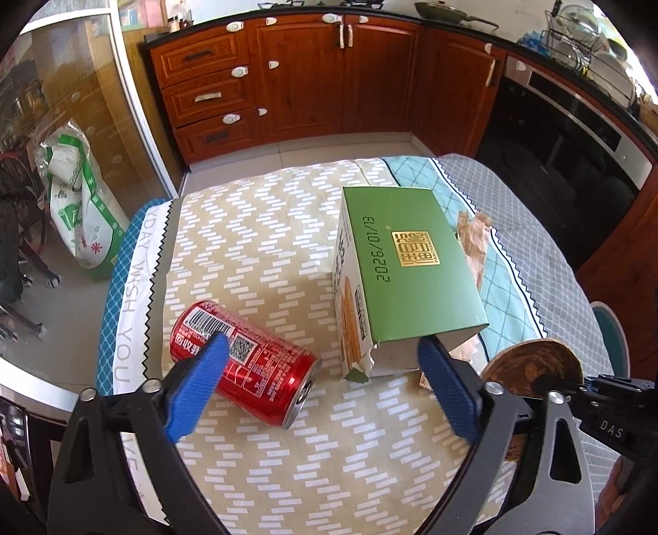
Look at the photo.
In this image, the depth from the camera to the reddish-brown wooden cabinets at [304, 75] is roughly 0.852 metres.
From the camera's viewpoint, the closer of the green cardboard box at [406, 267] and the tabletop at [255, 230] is the green cardboard box.
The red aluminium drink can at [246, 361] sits 0.132 metres from the camera.
